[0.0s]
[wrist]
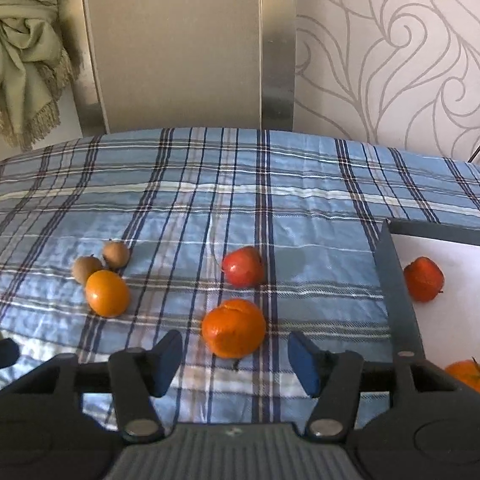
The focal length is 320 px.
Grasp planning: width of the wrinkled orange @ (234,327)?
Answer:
I'd estimate 1.6 inches.
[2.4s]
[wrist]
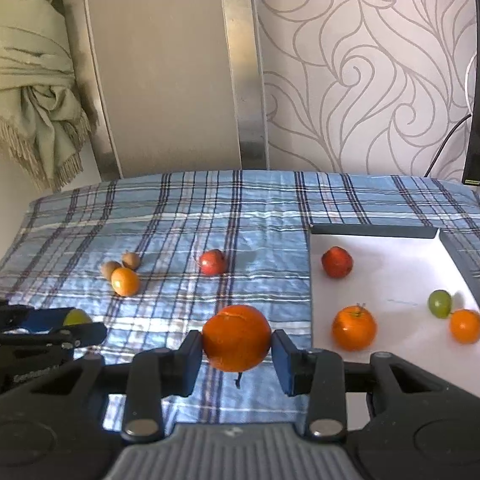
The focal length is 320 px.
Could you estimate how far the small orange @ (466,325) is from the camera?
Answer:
8.8 inches, roughly.
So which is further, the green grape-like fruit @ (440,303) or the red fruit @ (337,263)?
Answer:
The red fruit is further away.
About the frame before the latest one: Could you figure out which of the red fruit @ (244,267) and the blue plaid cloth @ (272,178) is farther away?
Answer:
I'd go with the blue plaid cloth.
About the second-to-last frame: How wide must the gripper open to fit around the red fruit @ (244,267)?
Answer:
Approximately 1.2 inches.
